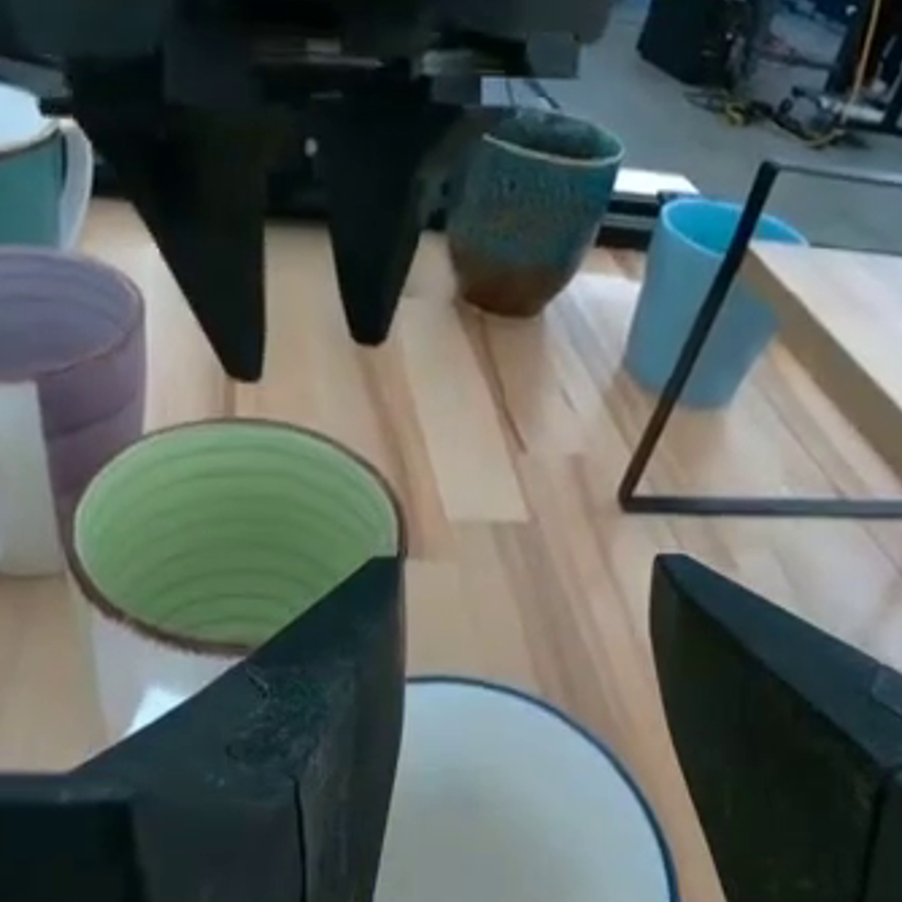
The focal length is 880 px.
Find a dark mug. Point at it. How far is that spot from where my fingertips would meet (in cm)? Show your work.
Where the fingertips would meet: at (541, 588), depth ≈ 10.9 cm
Dark mug: at (533, 211), depth ≈ 50.5 cm
Ahead = object depth - fingertip depth = 50.5 - 10.9 = 39.6 cm
Right of the fingertips ≈ 3.4 cm
Down from the fingertips ≈ -14.8 cm
Total distance = √(ahead² + right² + down²) = √(39.6² + 3.4² + (-14.8)²) = 42.4 cm
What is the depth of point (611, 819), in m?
0.188
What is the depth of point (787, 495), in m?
0.471
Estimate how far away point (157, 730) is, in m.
0.064
